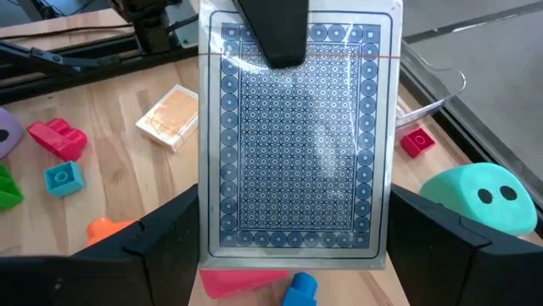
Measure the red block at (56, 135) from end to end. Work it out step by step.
Actual span ≈ 6.7 cm
Edge pixels: (36, 121), (80, 151)
Apparent span = sqrt((80 - 36)^2 + (151 - 121)^2) = 53 px
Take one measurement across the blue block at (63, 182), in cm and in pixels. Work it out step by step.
Actual span ≈ 3.7 cm
Edge pixels: (58, 166), (68, 194)
Apparent span = sqrt((68 - 58)^2 + (194 - 166)^2) = 30 px
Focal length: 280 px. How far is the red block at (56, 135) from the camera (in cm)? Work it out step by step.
Depth = focal length * actual span / apparent span = 280 * 6.7 / 53 = 35.4 cm
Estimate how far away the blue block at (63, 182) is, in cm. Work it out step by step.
Depth = focal length * actual span / apparent span = 280 * 3.7 / 30 = 34.5 cm
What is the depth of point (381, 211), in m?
0.094
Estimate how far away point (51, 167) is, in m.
0.359
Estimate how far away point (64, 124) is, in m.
0.365
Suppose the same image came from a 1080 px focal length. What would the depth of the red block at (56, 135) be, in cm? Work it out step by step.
Depth = focal length * actual span / apparent span = 1080 * 6.7 / 53 = 136.5 cm
